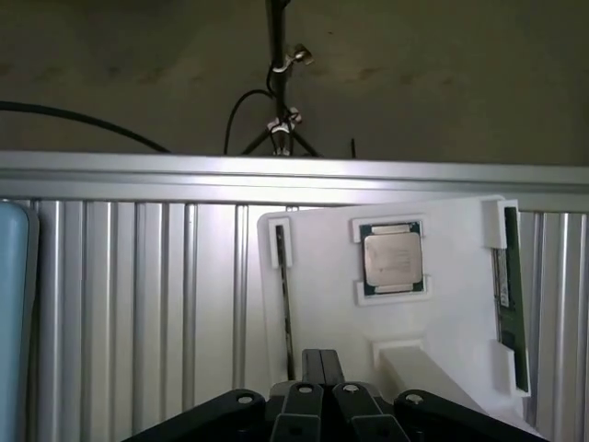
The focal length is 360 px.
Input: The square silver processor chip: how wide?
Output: About 42 millimetres
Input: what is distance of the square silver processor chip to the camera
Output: About 266 millimetres
